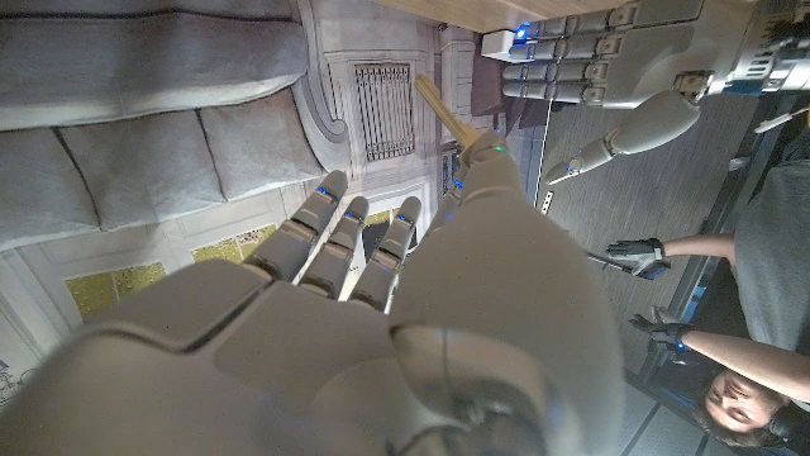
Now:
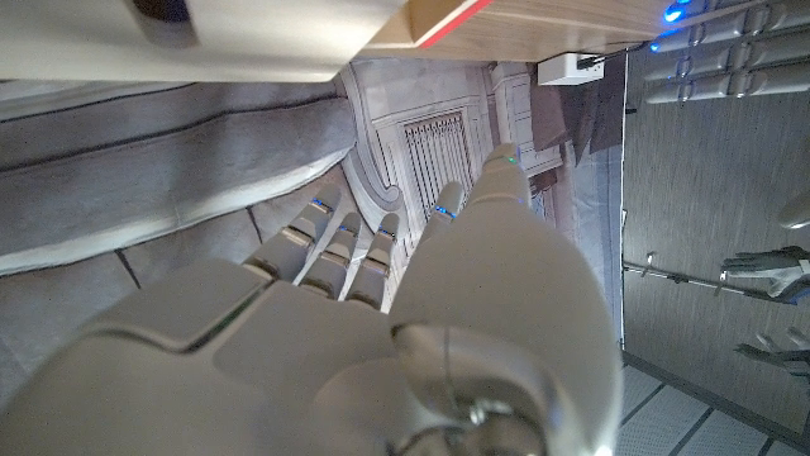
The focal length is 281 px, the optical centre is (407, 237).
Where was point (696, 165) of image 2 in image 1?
[609, 160]
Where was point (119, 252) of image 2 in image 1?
[56, 130]
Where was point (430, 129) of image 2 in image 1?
[379, 74]
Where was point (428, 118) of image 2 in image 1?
[378, 63]
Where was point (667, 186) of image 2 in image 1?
[586, 176]
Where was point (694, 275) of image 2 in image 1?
[592, 252]
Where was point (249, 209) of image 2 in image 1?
[198, 112]
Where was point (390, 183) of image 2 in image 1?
[337, 116]
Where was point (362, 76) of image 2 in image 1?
[318, 7]
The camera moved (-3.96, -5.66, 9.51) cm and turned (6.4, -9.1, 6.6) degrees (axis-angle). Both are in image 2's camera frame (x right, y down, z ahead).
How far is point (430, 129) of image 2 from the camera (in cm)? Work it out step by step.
In image 1: (379, 74)
Lens distortion: small, but non-square pixels can throw off triangulation
Depth: about 55.4 cm
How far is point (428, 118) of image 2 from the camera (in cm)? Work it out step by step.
In image 1: (378, 63)
Lens distortion: small, but non-square pixels can throw off triangulation
Depth: about 54.9 cm
